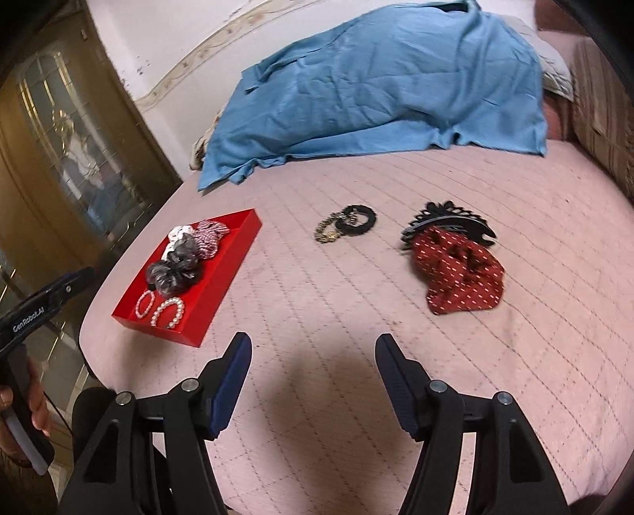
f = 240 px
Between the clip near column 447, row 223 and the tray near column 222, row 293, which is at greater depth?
The tray.
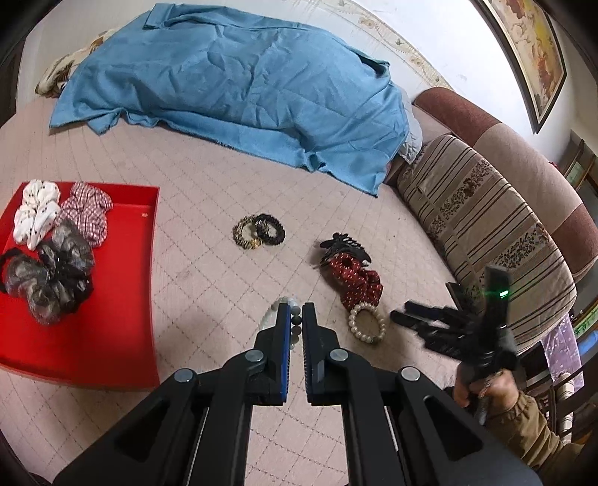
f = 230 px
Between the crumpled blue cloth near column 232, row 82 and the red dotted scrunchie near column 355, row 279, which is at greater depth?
The crumpled blue cloth.
